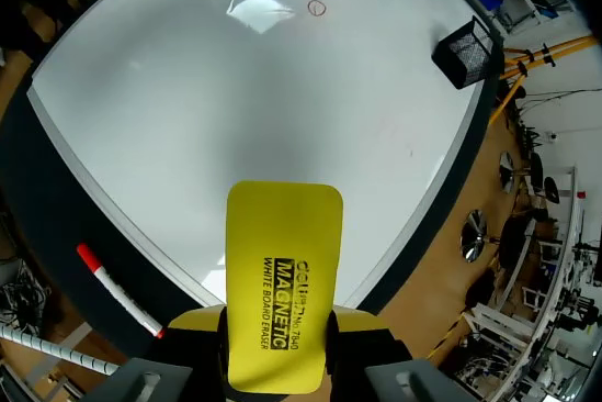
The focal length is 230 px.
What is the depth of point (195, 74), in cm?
20.3
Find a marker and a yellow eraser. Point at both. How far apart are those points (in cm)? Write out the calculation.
Marker: at (146, 321), depth: about 20.3 cm
Yellow eraser: at (283, 225), depth: about 8.9 cm
Offset in the image plane: about 18.9 cm
Depth offset = 20.3 - 8.9 = 11.4 cm
Total distance = sqrt(offset in the image plane^2 + depth offset^2) = sqrt(18.9^2 + 11.4^2) = 22.1 cm
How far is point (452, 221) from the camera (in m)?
1.17
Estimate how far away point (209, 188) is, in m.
0.21
